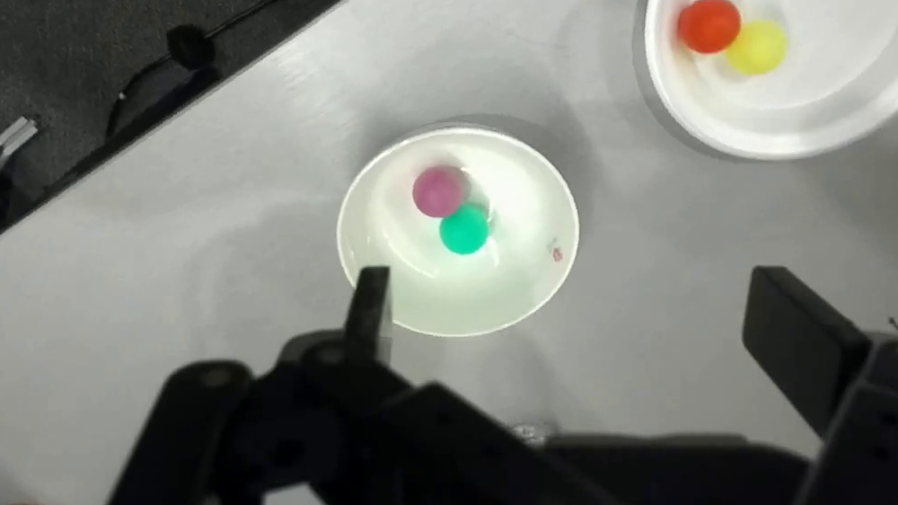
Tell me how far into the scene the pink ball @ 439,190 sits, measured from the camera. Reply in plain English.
Somewhere near 50.9cm.
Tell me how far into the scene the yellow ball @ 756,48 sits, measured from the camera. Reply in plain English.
Somewhere near 46.8cm.
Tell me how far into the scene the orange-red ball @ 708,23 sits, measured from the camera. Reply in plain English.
Somewhere near 45.2cm.
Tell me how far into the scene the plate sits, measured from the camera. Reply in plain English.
Somewhere near 51.1cm.
